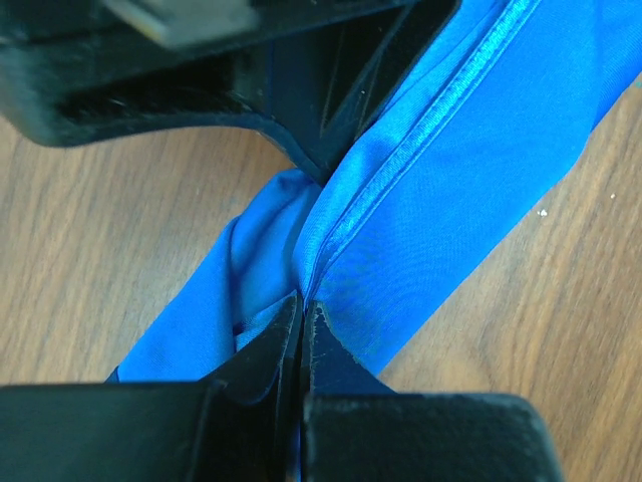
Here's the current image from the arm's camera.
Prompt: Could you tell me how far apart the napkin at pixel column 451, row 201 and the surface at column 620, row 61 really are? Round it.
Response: 9 centimetres

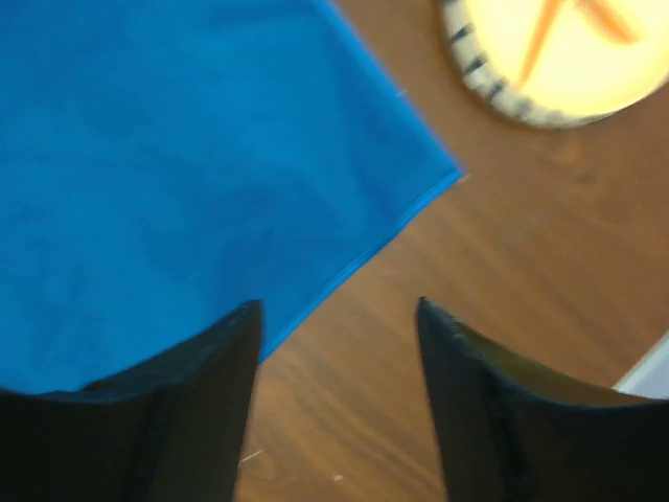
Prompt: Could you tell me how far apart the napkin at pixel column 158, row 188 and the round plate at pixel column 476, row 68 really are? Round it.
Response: 26 centimetres

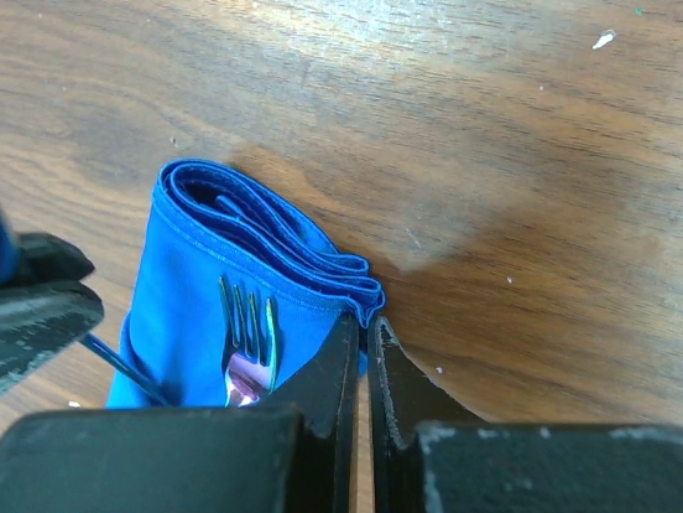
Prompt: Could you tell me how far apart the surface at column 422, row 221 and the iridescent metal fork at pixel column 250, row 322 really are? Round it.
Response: 6 centimetres

